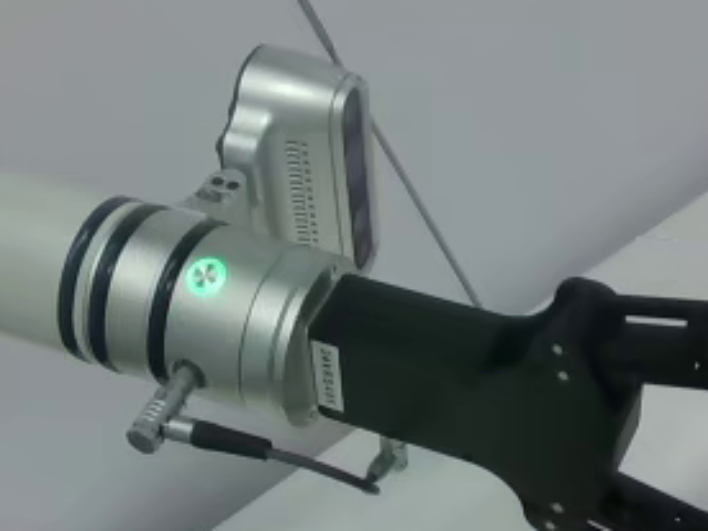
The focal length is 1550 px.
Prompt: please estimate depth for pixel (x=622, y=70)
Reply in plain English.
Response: I'd say 93.4 centimetres.

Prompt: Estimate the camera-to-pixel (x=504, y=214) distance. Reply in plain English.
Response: I'd estimate 91.8 centimetres.

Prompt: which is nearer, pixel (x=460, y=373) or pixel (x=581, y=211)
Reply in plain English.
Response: Looks like pixel (x=460, y=373).

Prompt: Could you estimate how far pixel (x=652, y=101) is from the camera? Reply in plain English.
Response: I'd say 94.0 centimetres.

